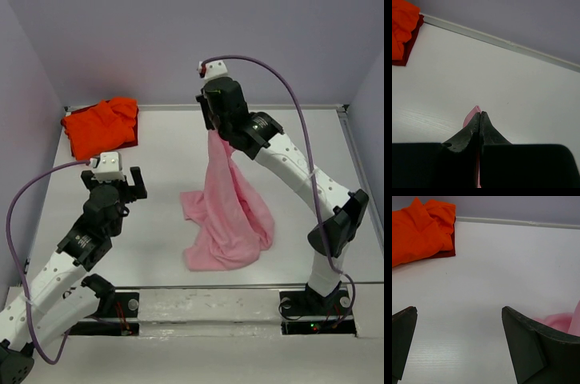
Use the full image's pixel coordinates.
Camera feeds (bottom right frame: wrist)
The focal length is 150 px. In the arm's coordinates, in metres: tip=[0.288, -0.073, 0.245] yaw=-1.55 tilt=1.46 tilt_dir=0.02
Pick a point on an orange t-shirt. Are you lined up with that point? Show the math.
Orange t-shirt: pixel (411, 231)
Where the gripper would land if it went straight down: (457, 354)
Offset right in the picture ≈ -0.148 m
Offset up in the picture ≈ 0.334 m
Picture right, in the arm's axes = (cos(yaw), sin(yaw)) = (cos(-1.55), sin(-1.55)) = (0.021, -1.000)
Picture up, in the arm's axes = (-sin(yaw), cos(yaw)) = (1.000, 0.021)
Move = offset right × picture right + offset up × picture up = -0.148 × (0.021, -1.000) + 0.334 × (1.000, 0.021) = (0.331, 0.155) m
Goal = tip + move = (0.288, -0.073) + (0.331, 0.155) = (0.619, 0.082) m
Length of the move = √(0.331² + 0.155²) = 0.365 m
Lined up (within 0.02 m)? 0.365 ≥ 0.02, so no
